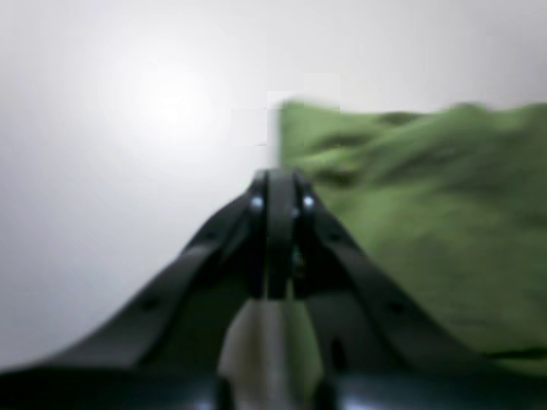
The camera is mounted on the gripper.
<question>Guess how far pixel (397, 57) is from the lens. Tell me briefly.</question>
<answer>The camera is separated from pixel (397, 57) by 22.0 centimetres.</answer>
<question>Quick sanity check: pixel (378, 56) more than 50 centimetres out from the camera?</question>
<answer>no</answer>
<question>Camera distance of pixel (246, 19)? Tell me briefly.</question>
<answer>From the viewpoint of this photo, pixel (246, 19) is 19.4 centimetres away.</answer>
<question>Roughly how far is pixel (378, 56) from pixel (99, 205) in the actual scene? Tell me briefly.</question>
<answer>The direct distance between pixel (378, 56) and pixel (99, 205) works out to 19.9 centimetres.</answer>
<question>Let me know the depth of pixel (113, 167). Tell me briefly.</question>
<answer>The depth of pixel (113, 167) is 15.3 centimetres.</answer>
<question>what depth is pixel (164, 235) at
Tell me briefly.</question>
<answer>Relative to the camera, pixel (164, 235) sits at a depth of 15.2 centimetres.</answer>
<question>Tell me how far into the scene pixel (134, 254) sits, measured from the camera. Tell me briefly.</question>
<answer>Along the camera's viewing axis, pixel (134, 254) is 14.7 centimetres out.</answer>
